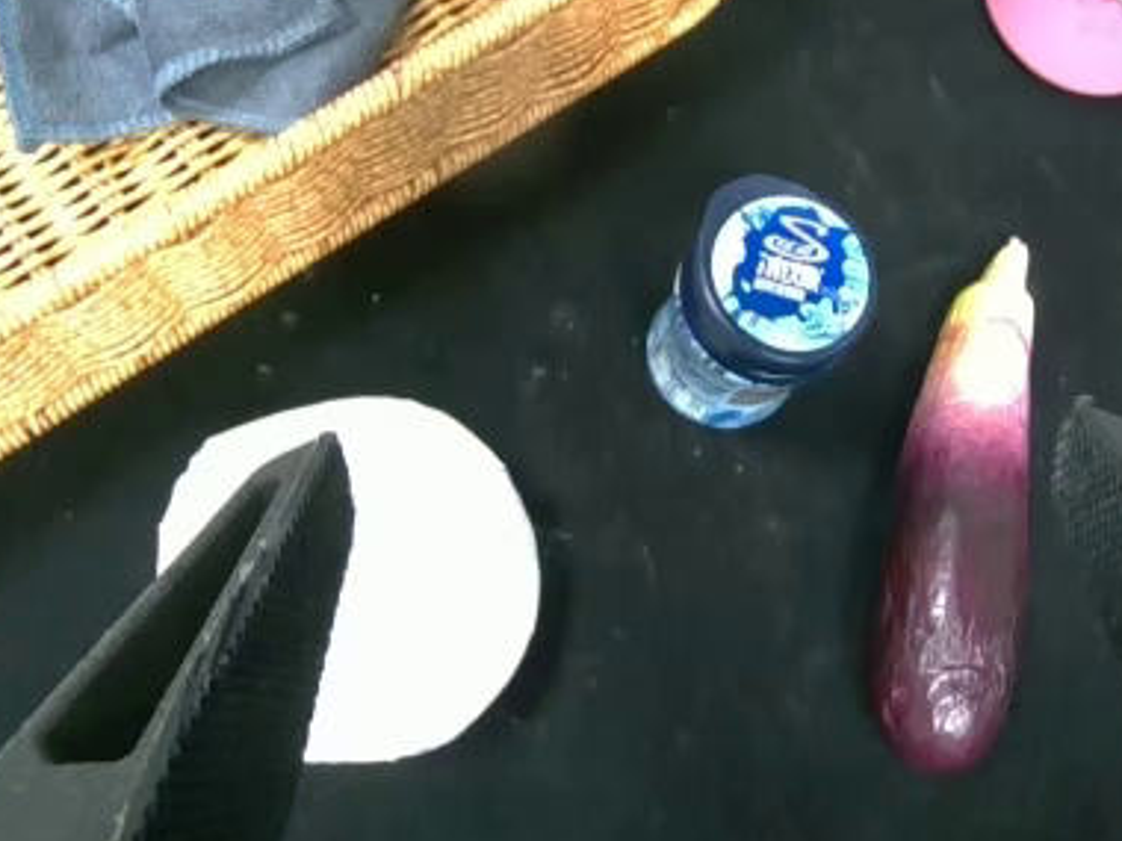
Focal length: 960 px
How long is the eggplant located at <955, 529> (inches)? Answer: 6.4
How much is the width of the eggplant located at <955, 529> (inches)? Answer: 1.4
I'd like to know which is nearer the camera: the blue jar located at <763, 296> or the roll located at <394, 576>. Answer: blue jar
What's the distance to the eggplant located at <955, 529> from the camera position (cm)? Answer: 26.9
